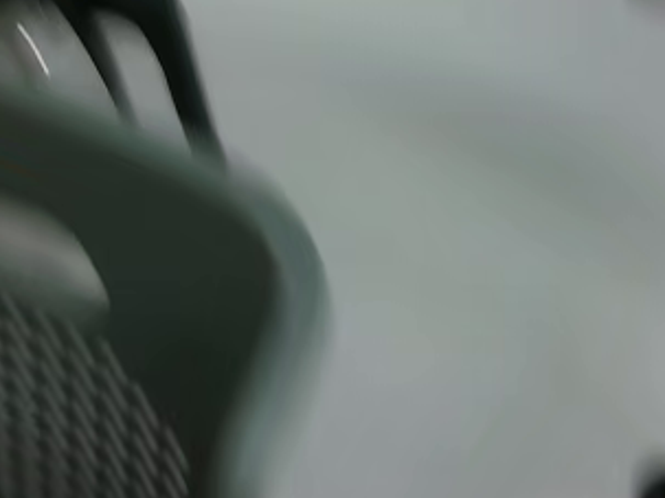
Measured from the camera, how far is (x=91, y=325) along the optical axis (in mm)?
359

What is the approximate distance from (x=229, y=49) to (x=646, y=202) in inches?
7.92

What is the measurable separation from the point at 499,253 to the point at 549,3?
6.90 inches

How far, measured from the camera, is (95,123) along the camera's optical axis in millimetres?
305

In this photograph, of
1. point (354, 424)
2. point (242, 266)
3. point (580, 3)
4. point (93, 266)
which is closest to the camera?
point (242, 266)

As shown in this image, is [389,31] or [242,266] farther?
[389,31]

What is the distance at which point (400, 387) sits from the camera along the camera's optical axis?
501 millimetres

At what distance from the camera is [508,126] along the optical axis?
0.604 metres

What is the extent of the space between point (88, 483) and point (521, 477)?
0.160 m

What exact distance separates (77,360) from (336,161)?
9.01 inches

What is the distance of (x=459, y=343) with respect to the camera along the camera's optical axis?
51.8 cm

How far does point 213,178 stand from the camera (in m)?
0.294

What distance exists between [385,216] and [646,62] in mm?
172

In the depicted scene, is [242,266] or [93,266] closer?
[242,266]

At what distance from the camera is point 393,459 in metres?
0.480

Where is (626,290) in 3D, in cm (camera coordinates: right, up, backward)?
(11.9, -1.7, -54.6)

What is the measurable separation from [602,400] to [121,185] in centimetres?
25.6

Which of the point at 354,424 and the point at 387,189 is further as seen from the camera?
the point at 387,189

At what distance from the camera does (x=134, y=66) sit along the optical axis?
1.854 ft

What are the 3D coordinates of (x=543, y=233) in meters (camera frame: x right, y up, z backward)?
(0.088, 0.006, -0.562)

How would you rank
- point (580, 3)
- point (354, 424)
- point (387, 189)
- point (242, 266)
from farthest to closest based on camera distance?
point (580, 3) → point (387, 189) → point (354, 424) → point (242, 266)

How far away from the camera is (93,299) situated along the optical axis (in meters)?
0.350

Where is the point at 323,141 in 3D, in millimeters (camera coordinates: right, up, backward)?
(-4, 47, -584)
